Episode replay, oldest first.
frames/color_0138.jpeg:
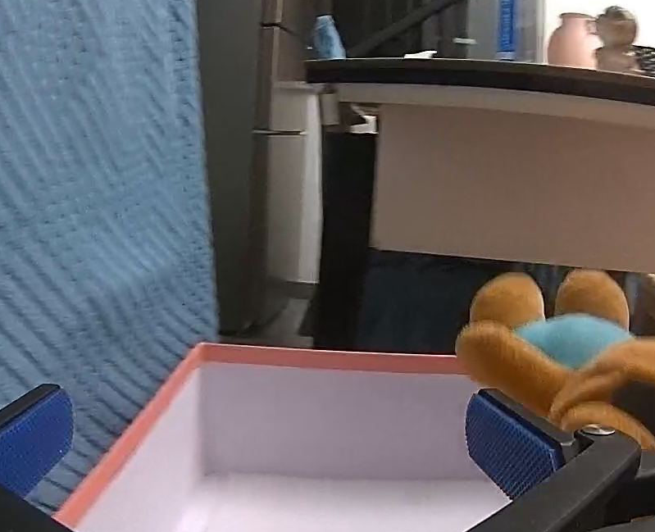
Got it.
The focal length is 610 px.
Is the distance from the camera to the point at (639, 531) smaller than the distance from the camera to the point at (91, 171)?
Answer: Yep.
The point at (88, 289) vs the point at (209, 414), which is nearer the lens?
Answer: The point at (88, 289).
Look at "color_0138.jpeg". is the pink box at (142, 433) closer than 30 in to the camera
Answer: Yep.
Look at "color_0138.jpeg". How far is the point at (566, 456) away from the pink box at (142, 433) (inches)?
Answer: 10.8 in.
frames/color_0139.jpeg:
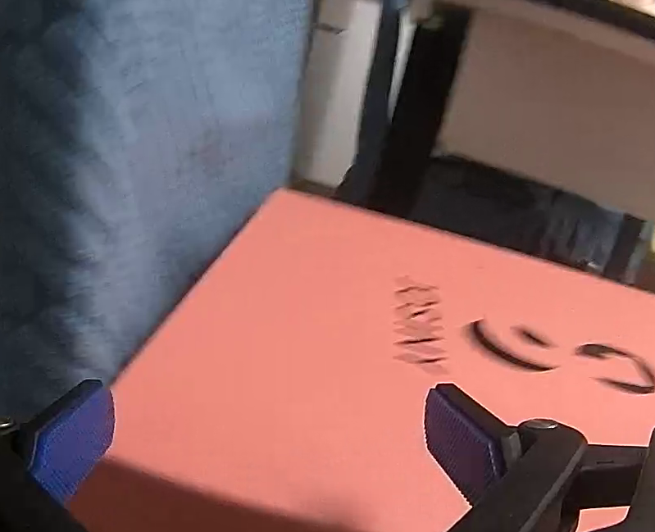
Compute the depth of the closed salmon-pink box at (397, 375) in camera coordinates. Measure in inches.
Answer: 9.5 in.
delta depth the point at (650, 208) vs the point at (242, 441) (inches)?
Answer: 15.6 in.
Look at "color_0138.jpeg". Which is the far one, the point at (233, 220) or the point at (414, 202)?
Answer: The point at (233, 220).
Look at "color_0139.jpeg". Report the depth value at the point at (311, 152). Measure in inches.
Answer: 79.2 in.
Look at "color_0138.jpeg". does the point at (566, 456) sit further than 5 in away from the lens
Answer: Nope.
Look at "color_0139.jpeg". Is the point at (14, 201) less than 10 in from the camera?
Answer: Yep.
